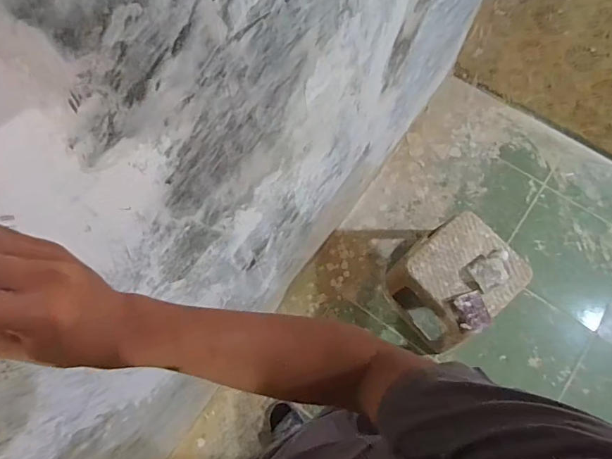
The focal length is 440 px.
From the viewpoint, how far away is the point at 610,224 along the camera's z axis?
5.376 feet

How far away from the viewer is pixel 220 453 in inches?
59.05

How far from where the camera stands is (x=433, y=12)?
3.542ft

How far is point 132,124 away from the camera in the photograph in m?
0.406

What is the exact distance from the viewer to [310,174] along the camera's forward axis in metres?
0.979

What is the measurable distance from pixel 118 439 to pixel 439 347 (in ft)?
3.410

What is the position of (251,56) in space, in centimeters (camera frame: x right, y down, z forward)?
(-6.2, -19.9, 50.7)

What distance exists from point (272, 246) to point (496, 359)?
94.9 cm

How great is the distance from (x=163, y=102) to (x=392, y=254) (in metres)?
1.310

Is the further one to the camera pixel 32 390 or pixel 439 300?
pixel 439 300

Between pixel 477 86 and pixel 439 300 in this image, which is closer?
pixel 439 300

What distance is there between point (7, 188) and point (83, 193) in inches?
2.90

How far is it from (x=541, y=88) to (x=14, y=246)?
1849 millimetres

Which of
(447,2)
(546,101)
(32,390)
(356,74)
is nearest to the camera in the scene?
(32,390)

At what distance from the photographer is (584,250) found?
5.233 feet

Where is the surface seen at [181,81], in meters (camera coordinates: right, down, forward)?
(-0.120, -0.143, 0.427)

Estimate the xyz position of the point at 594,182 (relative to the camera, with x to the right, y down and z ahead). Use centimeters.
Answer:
(115.0, -18.6, 170.1)

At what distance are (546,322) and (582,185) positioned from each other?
592 mm

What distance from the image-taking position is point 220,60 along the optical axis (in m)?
0.462

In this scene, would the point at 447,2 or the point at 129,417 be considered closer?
the point at 129,417

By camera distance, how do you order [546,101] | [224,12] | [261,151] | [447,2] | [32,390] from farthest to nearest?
[546,101] > [447,2] > [261,151] > [32,390] > [224,12]

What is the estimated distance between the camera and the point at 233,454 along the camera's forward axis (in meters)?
1.500

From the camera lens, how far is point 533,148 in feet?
5.722
